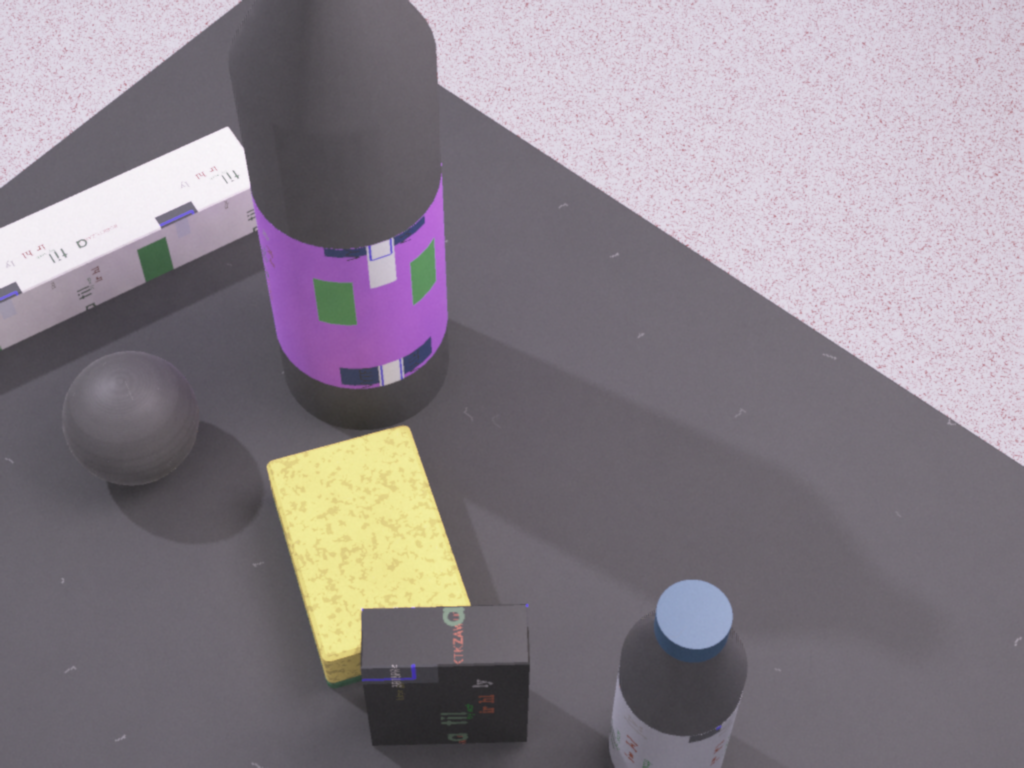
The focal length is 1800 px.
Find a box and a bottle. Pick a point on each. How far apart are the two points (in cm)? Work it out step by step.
Box: at (446, 674), depth ≈ 77.2 cm
Bottle: at (678, 683), depth ≈ 72.3 cm
Offset across the image ≈ 9.5 cm
Depth offset = 77.2 - 72.3 = 4.9 cm
Straight-line distance = sqrt(offset across the image^2 + depth offset^2) = sqrt(9.5^2 + 4.9^2) = 10.7 cm
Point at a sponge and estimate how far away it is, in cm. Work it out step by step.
Position in the image: (362, 539)
Opposite edges: (296, 576), (445, 533)
Size in the image = sqrt((445 - 296)^2 + (576 - 533)^2) = 155 px
True size ≈ 7.3 cm
Distance = focal length * true size / size in the image = 1800 * 7.3 / 155 = 84.8 cm
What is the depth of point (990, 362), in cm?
191.5
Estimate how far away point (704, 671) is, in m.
0.72
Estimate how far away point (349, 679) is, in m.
0.85
